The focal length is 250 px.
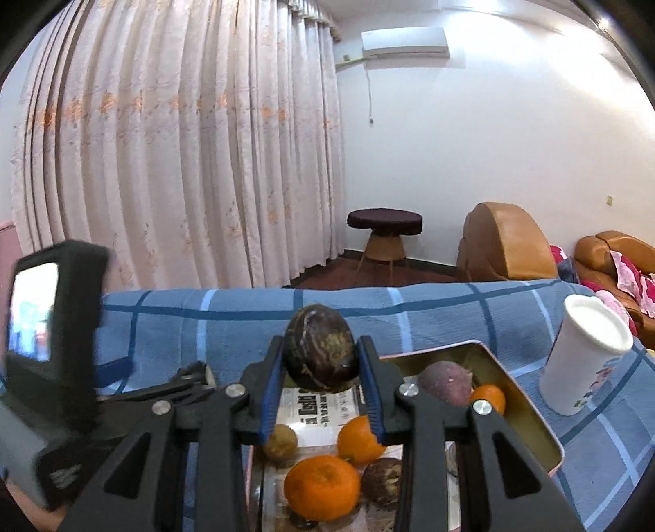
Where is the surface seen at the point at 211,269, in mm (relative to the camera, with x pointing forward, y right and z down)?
(1251, -575, -55)

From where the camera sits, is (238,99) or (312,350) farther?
(238,99)

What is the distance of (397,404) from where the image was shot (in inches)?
2.83

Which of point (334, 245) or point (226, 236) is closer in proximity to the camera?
point (226, 236)

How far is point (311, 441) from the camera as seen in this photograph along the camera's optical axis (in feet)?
0.544

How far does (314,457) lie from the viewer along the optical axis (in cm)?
12.9

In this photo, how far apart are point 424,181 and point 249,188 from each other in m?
1.592

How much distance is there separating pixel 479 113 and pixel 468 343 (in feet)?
7.770

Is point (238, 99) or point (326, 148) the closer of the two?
point (238, 99)

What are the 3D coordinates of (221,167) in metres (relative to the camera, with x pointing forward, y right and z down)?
(1.099, -0.494, -0.567)

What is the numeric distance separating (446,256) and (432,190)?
2.162 ft

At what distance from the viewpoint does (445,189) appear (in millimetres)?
1984

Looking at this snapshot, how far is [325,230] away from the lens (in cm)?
222.4

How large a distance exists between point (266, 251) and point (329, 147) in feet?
3.799

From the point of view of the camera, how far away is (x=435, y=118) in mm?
1729

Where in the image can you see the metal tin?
(528,413)

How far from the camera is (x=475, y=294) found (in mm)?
250

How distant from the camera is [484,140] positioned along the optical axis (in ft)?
5.242
